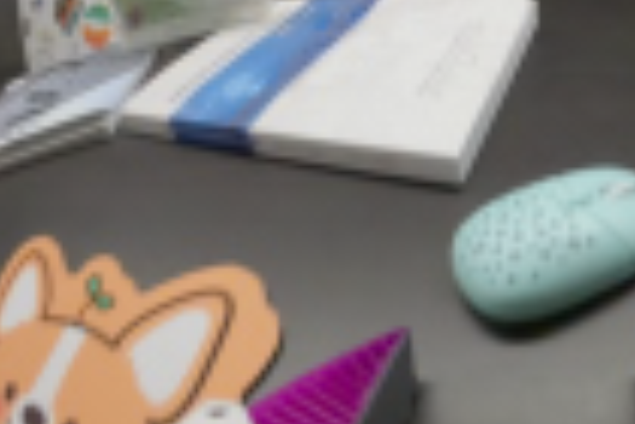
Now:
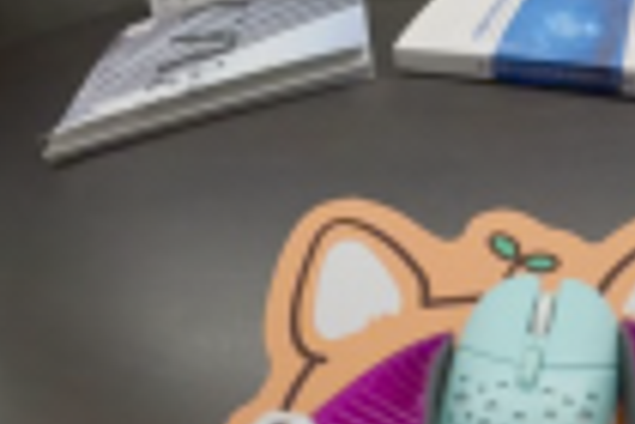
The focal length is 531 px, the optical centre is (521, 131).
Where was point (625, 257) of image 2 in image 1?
[149, 310]
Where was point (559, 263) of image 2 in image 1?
[114, 304]
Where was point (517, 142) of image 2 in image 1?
[158, 198]
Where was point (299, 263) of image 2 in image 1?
[7, 279]
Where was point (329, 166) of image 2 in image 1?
[53, 210]
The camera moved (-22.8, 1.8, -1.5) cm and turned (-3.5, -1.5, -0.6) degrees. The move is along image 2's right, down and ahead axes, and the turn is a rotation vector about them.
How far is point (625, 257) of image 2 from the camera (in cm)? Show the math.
Match in image 1: (149, 310)
Lens distortion: too large to triangulate
Depth by eye ≈ 23.2 cm
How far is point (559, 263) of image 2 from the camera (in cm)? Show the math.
Match in image 1: (114, 304)
Lens distortion: too large to triangulate
Depth by eye ≈ 23.0 cm
